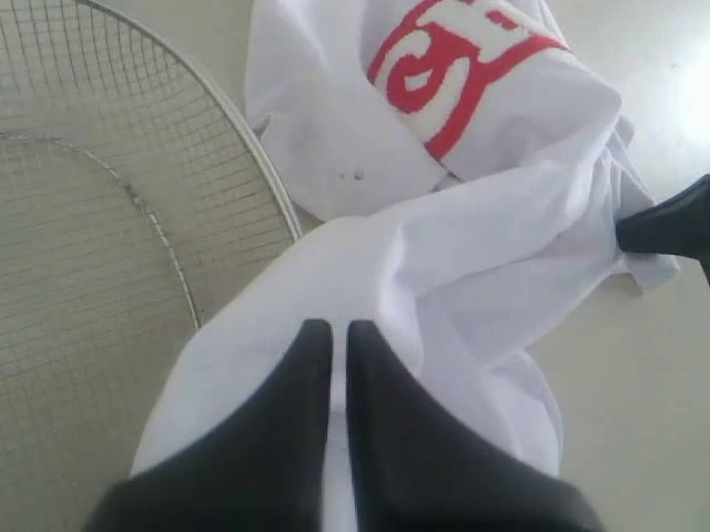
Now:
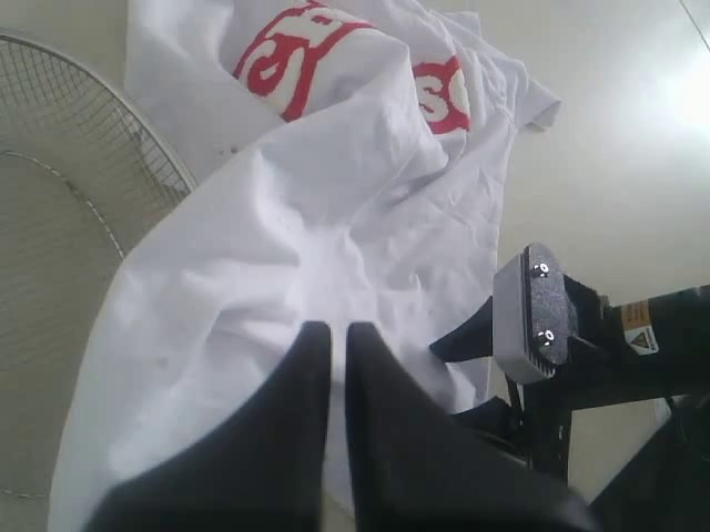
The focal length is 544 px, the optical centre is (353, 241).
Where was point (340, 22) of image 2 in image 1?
[527, 32]
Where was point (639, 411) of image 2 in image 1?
out of view
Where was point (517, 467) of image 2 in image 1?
on the gripper
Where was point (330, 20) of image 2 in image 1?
[513, 24]
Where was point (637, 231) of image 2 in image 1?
out of view
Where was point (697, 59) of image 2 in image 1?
out of view
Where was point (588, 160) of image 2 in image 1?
out of view
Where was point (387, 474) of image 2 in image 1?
on the gripper
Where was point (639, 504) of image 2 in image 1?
out of view
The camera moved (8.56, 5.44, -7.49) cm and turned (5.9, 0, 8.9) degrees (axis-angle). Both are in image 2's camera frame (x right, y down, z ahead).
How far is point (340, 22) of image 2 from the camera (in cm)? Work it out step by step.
Match in image 1: (527, 32)
Lens distortion: small
Without the rotation = (527, 32) rotated by (-5.9, 0, -8.9) degrees = (492, 71)
Parallax in x = 492 - 340 = 152 px
Pixels from centre = 492 - 353 = 139 px
Depth = (focal length · move right - pixels from centre · move ahead) / parallax = (544 · 8.56 - 139 · (-7.49)) / 152 = (4656.64 - (-1041.11)) / 152 = 5697.75 / 152 = 37.5 cm
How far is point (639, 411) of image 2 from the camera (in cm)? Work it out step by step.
Match in image 1: out of view, so can't triangulate
Estimated depth ≈ 51.1 cm
